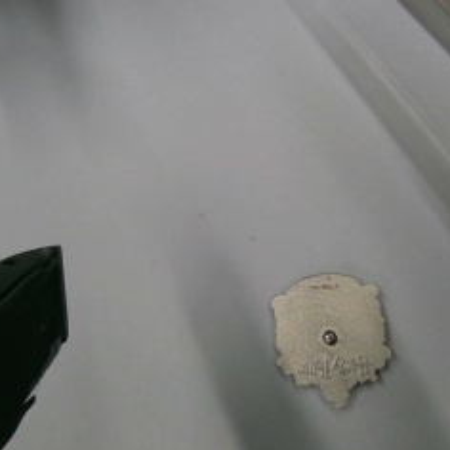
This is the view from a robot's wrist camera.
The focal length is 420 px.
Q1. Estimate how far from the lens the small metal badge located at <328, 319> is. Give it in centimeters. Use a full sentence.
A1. In camera coordinates, the small metal badge located at <328, 319> has a depth of 13.4 centimeters.

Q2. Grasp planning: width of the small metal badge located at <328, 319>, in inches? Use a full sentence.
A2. The true width of the small metal badge located at <328, 319> is 1.3 inches.

